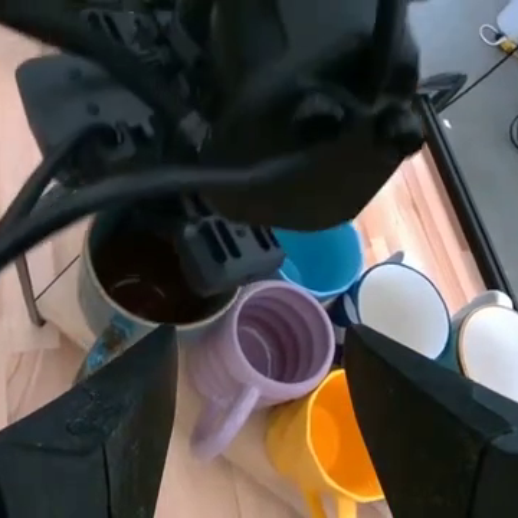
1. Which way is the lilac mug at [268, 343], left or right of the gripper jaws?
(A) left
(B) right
(B)
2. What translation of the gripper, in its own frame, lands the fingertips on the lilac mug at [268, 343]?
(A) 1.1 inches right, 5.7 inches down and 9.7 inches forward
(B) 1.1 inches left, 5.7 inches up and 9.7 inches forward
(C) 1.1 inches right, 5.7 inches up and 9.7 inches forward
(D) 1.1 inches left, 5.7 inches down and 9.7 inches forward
(A)
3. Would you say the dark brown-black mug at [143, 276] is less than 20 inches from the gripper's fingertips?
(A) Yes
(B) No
(A)
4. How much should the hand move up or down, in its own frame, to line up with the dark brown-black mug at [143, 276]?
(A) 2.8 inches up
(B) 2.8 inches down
(B)
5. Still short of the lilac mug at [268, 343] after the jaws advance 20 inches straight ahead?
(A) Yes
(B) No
(B)
